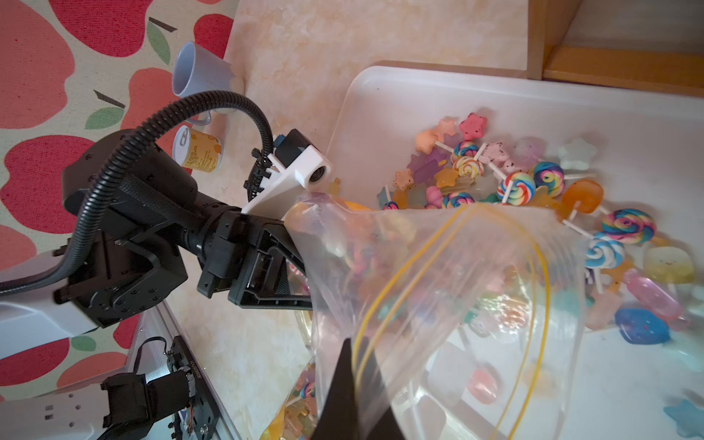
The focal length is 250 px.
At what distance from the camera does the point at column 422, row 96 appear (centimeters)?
The point at column 422, row 96 sits about 27.0 cm away.

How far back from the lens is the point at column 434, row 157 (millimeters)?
Maybe 252 mm.

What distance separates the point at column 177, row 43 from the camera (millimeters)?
It's roughly 522 mm from the lens.

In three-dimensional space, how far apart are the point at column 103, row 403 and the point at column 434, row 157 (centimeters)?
About 56.3 cm apart.

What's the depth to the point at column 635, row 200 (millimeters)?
Close to 171 mm.

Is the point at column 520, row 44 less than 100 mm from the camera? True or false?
False.

